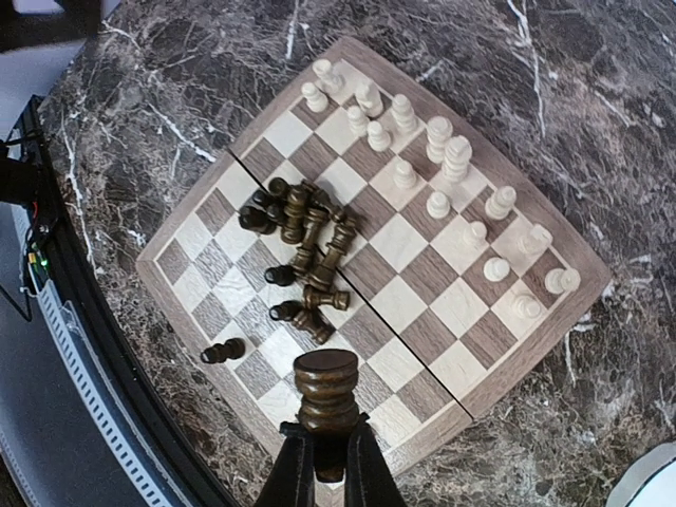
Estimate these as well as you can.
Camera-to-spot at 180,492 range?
~12 inches
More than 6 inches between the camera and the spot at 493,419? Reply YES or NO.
YES
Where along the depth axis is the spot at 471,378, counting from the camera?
~9 inches
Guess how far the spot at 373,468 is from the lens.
~3 inches
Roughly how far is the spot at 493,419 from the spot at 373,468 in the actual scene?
~9 inches
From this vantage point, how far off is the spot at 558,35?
~10 inches
